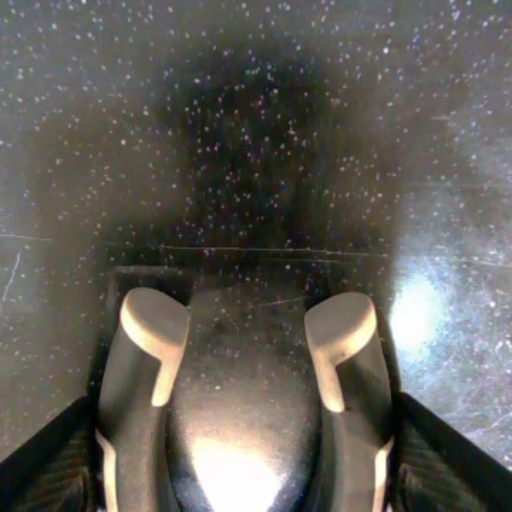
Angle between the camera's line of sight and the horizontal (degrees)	73
